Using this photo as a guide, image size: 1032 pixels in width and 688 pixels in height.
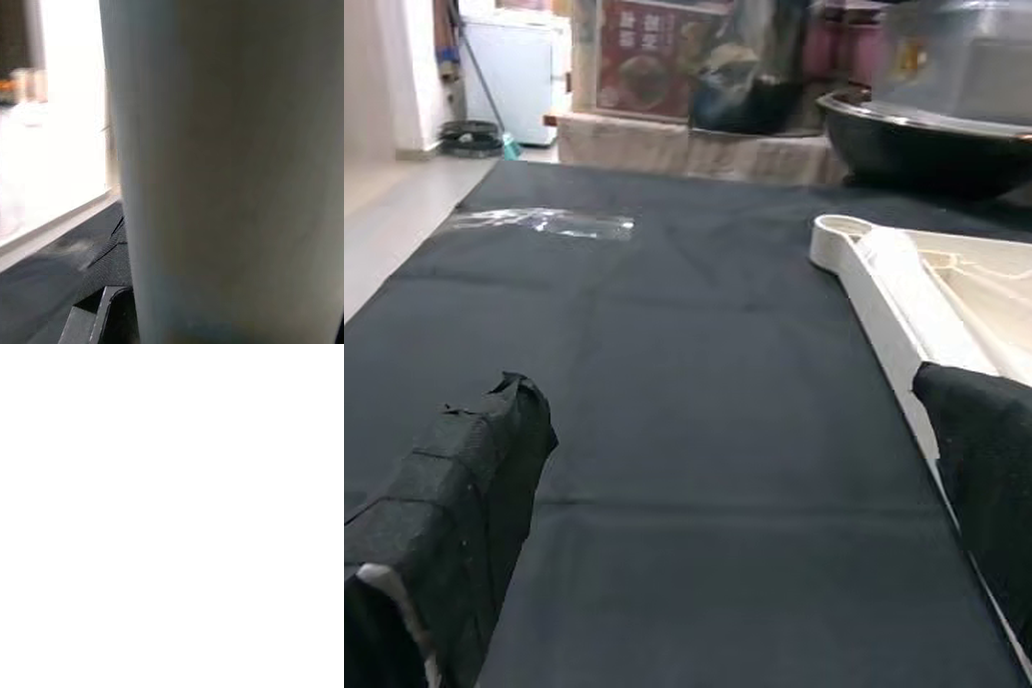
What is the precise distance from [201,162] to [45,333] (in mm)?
396

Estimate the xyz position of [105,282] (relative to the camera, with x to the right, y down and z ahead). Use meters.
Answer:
(-0.015, 0.025, 0.068)

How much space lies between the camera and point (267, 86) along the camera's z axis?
39 millimetres

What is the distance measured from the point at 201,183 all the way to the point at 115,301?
0.120 feet

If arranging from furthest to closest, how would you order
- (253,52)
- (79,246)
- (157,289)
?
(79,246) > (157,289) > (253,52)

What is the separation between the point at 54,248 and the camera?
1.678 feet

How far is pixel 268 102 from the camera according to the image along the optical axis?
40 millimetres

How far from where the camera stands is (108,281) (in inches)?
2.69

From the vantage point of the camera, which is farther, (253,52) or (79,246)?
(79,246)

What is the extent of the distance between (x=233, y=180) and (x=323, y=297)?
32 mm

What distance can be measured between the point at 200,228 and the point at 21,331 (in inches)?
15.82

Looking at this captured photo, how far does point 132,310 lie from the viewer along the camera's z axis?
6.7 centimetres

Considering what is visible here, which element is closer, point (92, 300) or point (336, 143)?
point (336, 143)

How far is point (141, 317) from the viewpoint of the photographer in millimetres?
65

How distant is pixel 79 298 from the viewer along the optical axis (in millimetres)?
66

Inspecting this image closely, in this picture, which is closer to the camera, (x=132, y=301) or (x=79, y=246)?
(x=132, y=301)

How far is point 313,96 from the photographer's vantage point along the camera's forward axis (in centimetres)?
3.9

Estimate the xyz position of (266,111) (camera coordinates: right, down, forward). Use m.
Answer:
(0.013, -0.009, 0.040)

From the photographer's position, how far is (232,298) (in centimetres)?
5.3

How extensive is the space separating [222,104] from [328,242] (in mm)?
30

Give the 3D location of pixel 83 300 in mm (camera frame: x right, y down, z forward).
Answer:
(-19, 28, 65)

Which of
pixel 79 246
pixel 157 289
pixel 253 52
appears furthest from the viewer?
pixel 79 246

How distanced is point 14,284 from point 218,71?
0.487m
